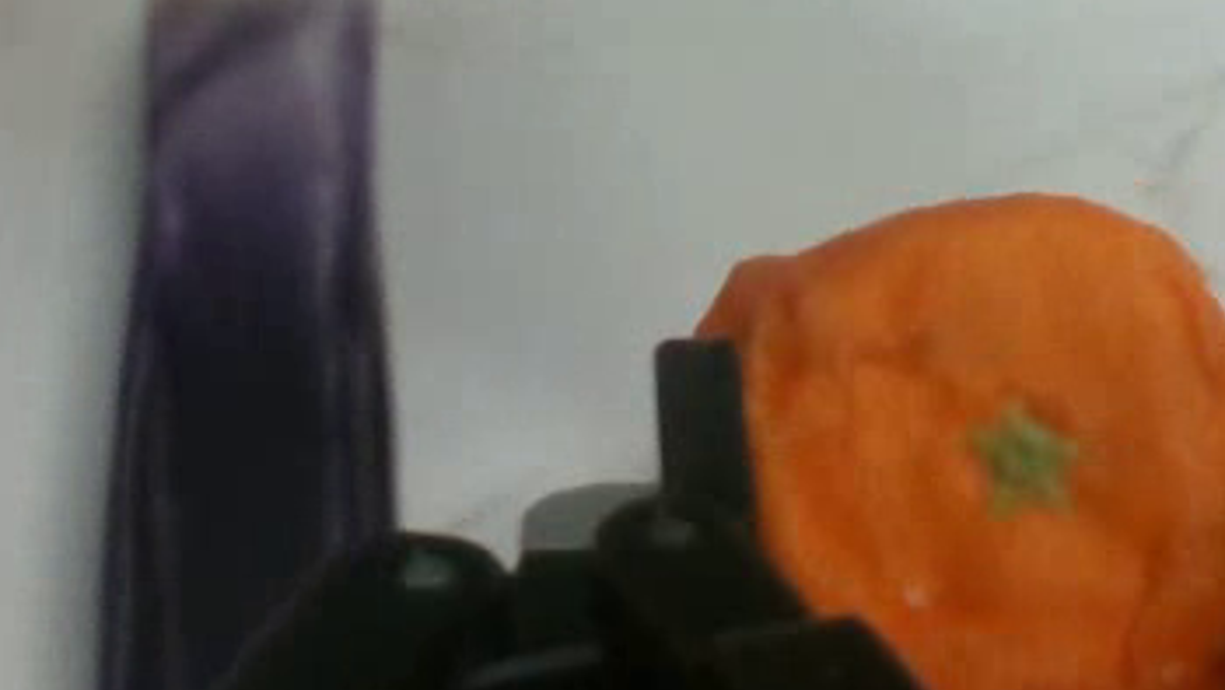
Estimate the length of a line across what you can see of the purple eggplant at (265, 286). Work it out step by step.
Actual span ≈ 3.0 cm
Opposite edges: (136, 277), (380, 295)
Apparent span = √((380 − 136)² + (295 − 277)²) = 245 px
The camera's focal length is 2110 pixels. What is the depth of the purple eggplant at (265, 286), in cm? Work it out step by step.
Distance = focal length × actual span ÷ apparent span = 2110 × 3.0 ÷ 245 = 25.8 cm
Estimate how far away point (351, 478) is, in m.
0.26
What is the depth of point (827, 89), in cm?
28.9
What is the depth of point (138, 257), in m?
0.26
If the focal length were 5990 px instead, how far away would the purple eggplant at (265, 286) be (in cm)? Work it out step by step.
Distance = focal length × actual span ÷ apparent span = 5990 × 3.0 ÷ 245 = 73.3 cm
